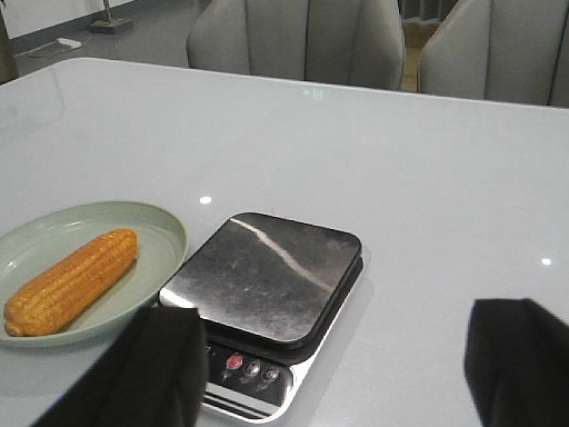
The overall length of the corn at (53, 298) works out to 5 in.
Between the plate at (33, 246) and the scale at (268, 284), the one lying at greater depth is the plate.
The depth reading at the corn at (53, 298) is 17 in.
